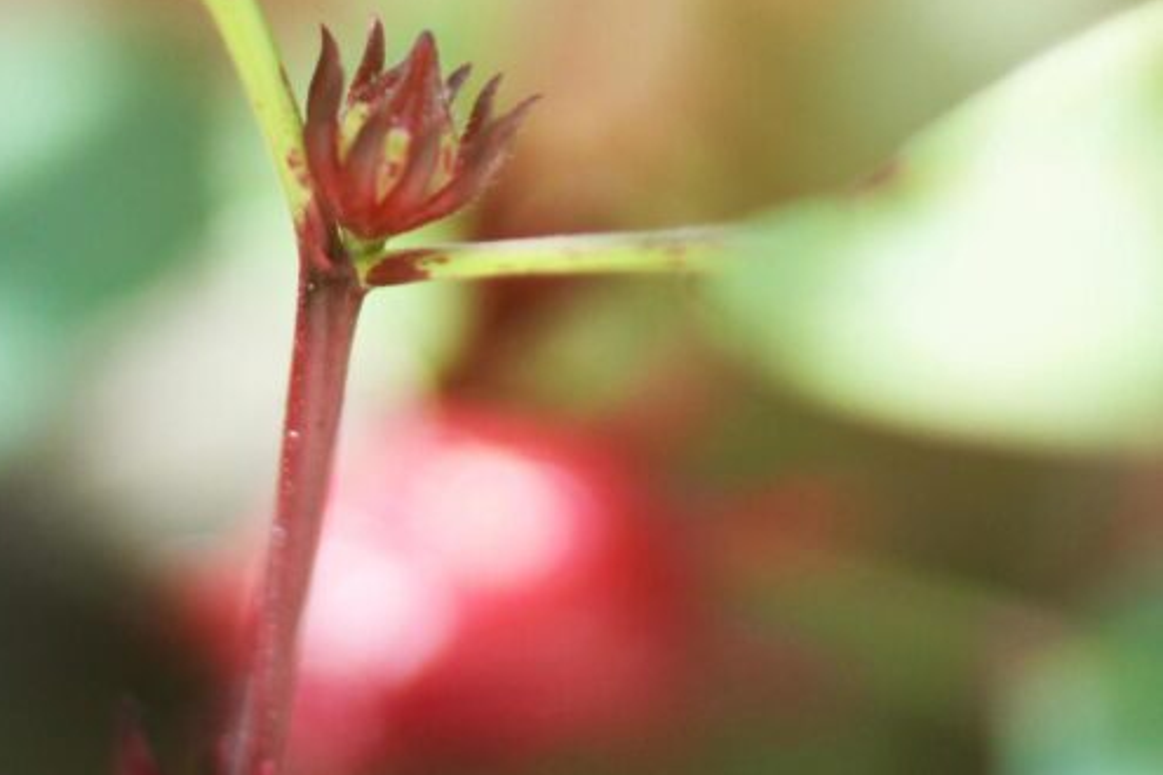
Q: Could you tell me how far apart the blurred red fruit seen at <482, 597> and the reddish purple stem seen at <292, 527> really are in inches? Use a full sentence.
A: The distance of the blurred red fruit seen at <482, 597> from the reddish purple stem seen at <292, 527> is about 6.0 in.
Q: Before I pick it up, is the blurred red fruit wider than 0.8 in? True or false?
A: True.
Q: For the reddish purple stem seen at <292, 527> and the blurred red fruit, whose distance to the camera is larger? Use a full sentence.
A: Ranking the reddish purple stem seen at <292, 527> and the blurred red fruit by depth, the farther comes out as the blurred red fruit.
